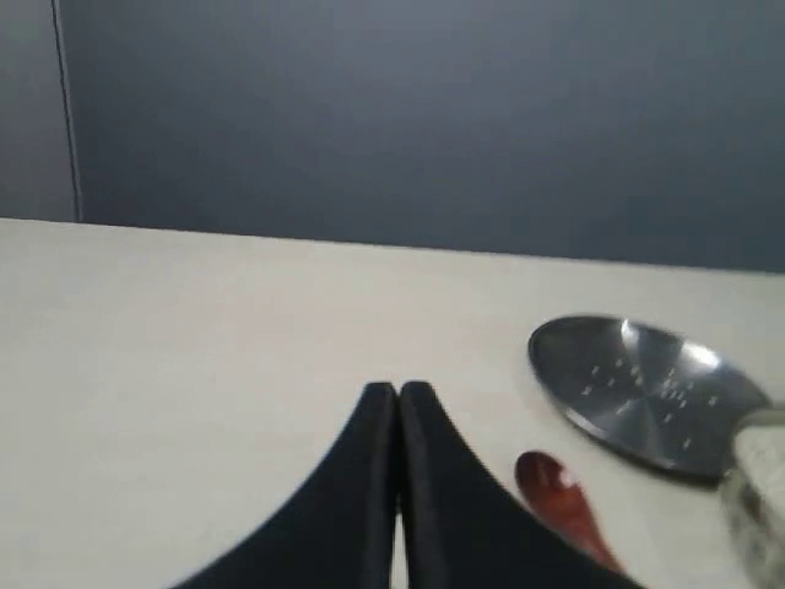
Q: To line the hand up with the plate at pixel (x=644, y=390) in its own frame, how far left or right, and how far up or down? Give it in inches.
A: 8.3 right, 8.0 down
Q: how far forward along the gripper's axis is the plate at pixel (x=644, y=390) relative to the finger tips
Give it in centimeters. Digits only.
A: 33.9
